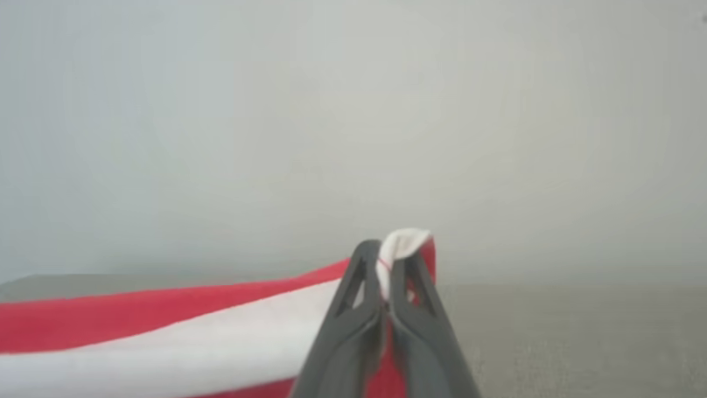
pixel column 681, row 116 distance to camera (meters): 0.34
depth at pixel column 609, row 389 (meters): 0.25
camera-to-pixel column 505, row 10 distance (meters): 0.34
Euclidean distance pixel column 609, row 389 to pixel column 505, row 10 (meters): 0.29
pixel column 662, row 20 distance to camera (meters): 0.30
farther object (pixel column 655, row 347 | pixel column 526, row 52): pixel column 526, row 52
